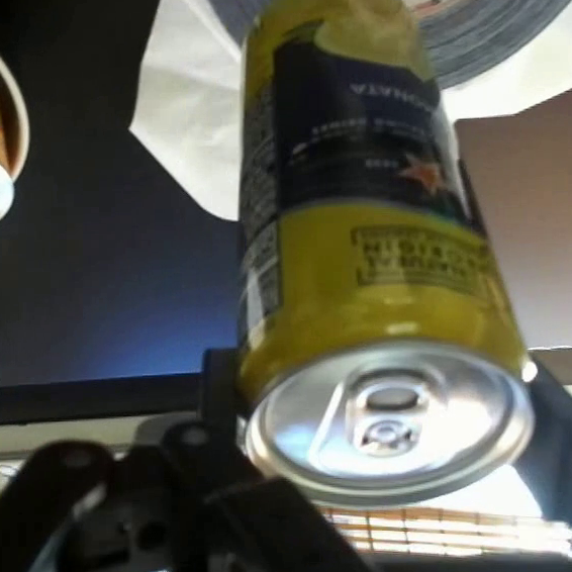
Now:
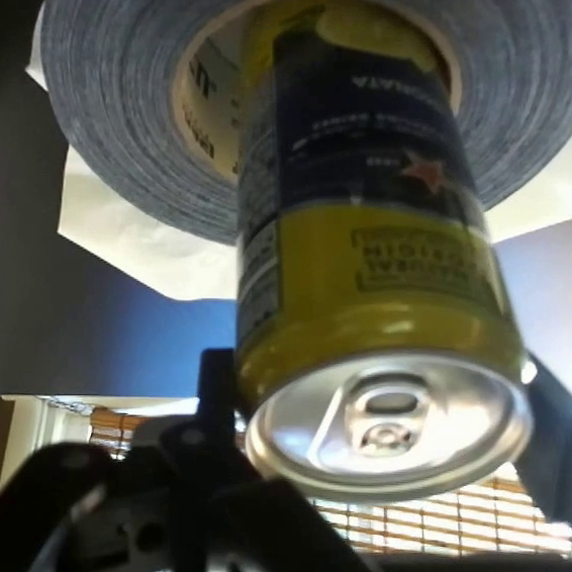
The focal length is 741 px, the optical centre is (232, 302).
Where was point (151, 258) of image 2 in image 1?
[207, 164]
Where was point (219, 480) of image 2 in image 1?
on the gripper
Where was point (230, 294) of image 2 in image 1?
hidden
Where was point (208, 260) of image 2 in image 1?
hidden
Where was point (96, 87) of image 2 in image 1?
out of view
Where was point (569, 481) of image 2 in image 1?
on the gripper
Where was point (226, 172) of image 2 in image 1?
out of view
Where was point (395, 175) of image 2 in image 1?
moved
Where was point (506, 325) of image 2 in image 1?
on the gripper
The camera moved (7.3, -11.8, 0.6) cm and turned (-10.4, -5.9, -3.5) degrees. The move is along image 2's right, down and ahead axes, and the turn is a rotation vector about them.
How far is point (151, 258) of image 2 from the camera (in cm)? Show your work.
Match in image 1: (207, 164)
Lens distortion: small
With the camera's turn undone = (207, 164) rotated by (10.4, 5.9, 3.5) degrees = (297, 19)
Shift in y = 19 - 258 = -239 px
Pixels from centre = 19 - 302 = -283 px
Depth = (focal length · move down - pixels from centre · move ahead) / shift = (741 · (-11.8) - (-283) · 0.6) / (-239) = (-8743.8 - (-169.8)) / (-239) = -8574 / (-239) = 35.9 cm
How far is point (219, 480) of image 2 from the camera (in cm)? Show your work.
Match in image 1: it moves with the camera, so can't triangulate
Estimated depth ≈ 11.0 cm
